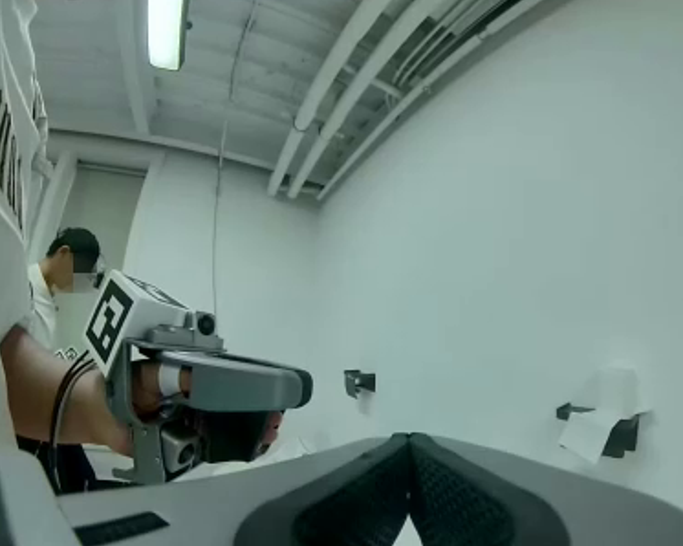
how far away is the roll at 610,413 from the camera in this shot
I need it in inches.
14.4 inches.
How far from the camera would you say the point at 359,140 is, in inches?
The camera is 87.3 inches from the point at 359,140.
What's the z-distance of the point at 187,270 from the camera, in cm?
220.0 centimetres.
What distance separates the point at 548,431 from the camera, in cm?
Somewhere near 50.9 centimetres.
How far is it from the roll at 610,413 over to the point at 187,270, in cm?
The distance is about 259.6 centimetres.
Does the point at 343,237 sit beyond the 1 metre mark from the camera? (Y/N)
Y
